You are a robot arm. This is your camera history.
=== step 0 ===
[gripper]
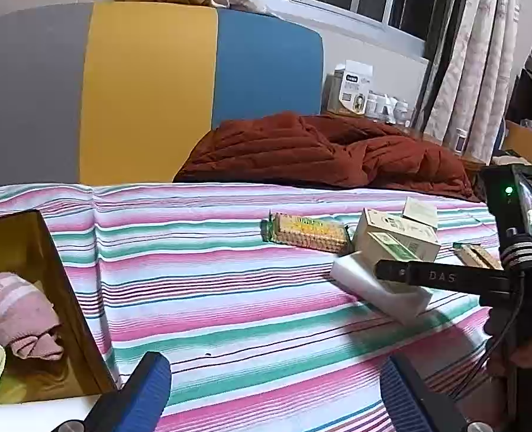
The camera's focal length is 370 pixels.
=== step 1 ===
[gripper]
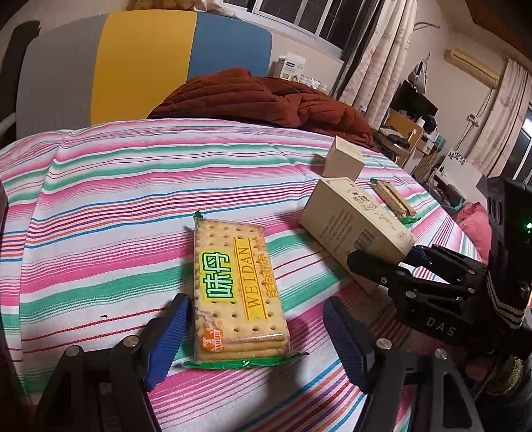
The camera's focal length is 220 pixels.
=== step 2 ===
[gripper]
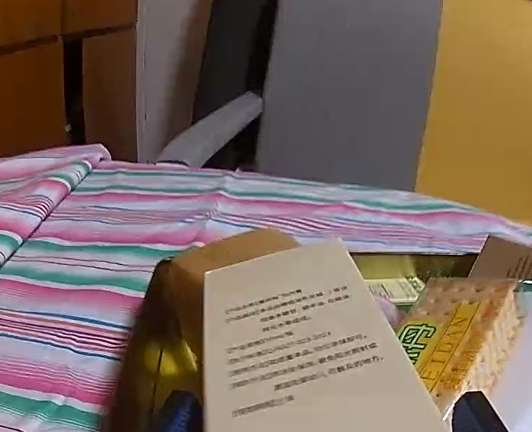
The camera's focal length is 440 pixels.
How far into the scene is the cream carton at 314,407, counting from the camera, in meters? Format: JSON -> {"result_m": 0.09}
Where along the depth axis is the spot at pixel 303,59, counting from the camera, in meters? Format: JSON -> {"result_m": 0.96}
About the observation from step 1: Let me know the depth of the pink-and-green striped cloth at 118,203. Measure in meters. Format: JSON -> {"result_m": 0.15}
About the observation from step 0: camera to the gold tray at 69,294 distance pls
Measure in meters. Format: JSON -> {"result_m": 0.19}
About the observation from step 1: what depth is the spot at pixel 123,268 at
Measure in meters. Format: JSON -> {"result_m": 0.11}
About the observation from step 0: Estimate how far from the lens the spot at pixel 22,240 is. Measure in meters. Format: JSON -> {"result_m": 0.28}
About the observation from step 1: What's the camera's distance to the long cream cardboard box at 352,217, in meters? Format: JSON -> {"result_m": 0.16}
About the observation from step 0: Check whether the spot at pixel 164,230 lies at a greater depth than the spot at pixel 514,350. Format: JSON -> {"result": true}
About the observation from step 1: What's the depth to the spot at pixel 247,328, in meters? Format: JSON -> {"result_m": 0.09}
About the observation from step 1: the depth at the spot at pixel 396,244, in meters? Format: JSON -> {"result_m": 0.14}
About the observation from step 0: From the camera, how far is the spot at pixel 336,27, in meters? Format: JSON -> {"result_m": 1.40}
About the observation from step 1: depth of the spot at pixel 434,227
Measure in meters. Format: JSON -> {"result_m": 0.36}
